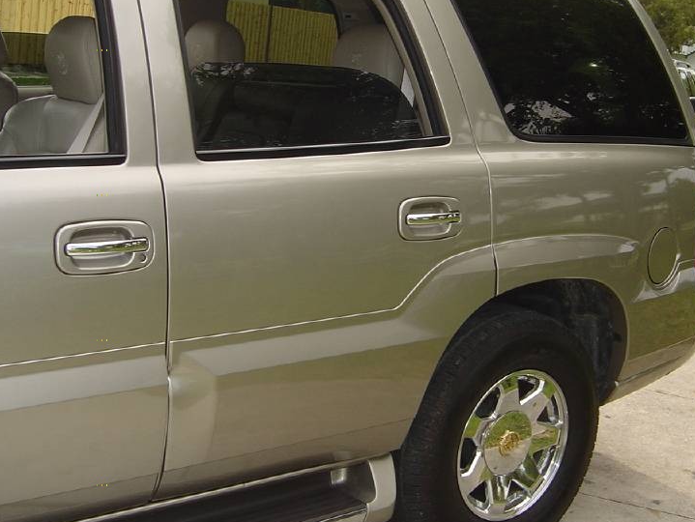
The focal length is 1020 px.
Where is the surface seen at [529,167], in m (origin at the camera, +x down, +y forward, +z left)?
(-0.29, 3.12, -0.56)

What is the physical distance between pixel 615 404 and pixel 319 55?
2.66m

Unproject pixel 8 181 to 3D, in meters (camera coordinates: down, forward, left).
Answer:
(-0.17, 2.21, 0.72)

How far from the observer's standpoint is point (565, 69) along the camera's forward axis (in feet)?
11.1

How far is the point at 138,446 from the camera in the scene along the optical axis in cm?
242

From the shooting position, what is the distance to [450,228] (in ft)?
9.51

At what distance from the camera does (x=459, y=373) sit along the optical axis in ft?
9.93

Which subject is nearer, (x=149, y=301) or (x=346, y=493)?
(x=149, y=301)

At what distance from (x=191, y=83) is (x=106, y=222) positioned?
1.46 feet

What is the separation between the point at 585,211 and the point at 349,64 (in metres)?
0.91

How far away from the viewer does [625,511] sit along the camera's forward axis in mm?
3976

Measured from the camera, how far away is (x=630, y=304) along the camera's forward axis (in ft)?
11.6

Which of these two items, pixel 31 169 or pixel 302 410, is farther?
pixel 302 410

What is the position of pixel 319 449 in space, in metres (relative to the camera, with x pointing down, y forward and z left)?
(0.52, 2.83, 0.08)

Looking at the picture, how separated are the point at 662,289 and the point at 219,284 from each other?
6.18ft

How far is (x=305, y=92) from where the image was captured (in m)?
3.00

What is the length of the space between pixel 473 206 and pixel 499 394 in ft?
2.16

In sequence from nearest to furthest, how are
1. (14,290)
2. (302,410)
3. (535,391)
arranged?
(14,290) → (302,410) → (535,391)

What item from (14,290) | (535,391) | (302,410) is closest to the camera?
(14,290)

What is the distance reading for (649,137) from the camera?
365 centimetres

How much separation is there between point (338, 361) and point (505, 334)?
633 millimetres

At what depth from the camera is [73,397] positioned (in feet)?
7.50

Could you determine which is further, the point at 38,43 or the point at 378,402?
the point at 38,43
